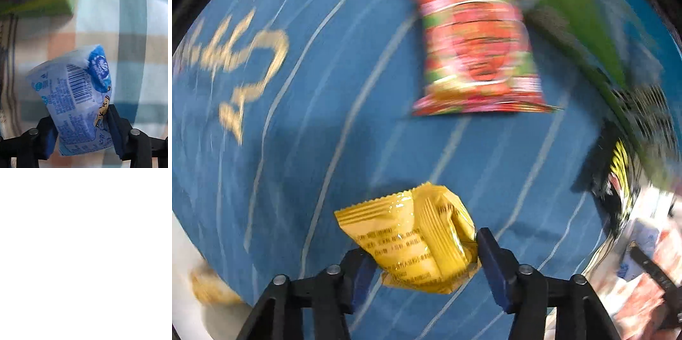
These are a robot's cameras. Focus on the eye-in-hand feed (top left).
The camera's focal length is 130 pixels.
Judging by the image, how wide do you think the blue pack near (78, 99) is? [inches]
1.9 inches
